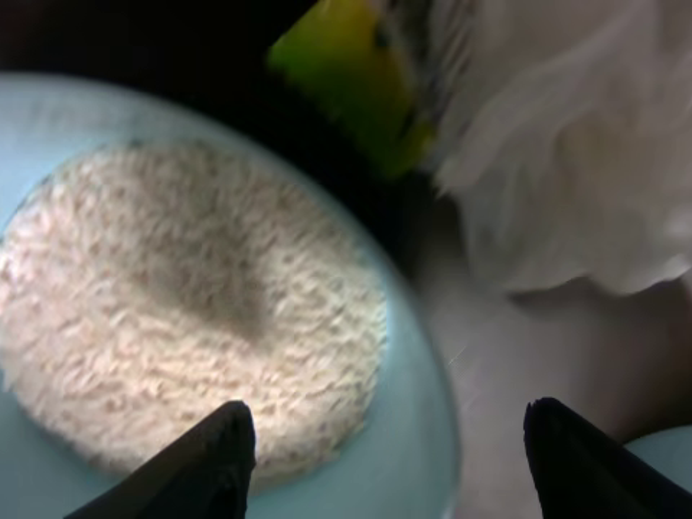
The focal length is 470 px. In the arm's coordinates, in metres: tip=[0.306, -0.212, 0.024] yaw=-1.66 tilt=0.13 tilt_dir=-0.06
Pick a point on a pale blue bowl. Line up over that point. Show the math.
Pale blue bowl: pixel (9, 123)
Spot straight below the gripper: (386, 369)
Error right in the picture ≈ -0.070 m
Error up in the picture ≈ 0.058 m
Picture right, in the arm's axes = (cos(yaw), sin(yaw)) = (cos(-1.66), sin(-1.66)) = (-0.089, -0.996)
Picture up, in the arm's axes = (-sin(yaw), cos(yaw)) = (0.996, -0.089)
Move = error right * picture right + error up * picture up = -0.070 * (-0.089, -0.996) + 0.058 * (0.996, -0.089) = (0.064, 0.065) m
New position = tip + move = (0.306, -0.212) + (0.064, 0.065) = (0.370, -0.147) m
Length of the move = sqrt(0.064^2 + 0.065^2) = 0.091 m
Lined up before the move (within 0.02 m)? 0.091 >= 0.02, so no
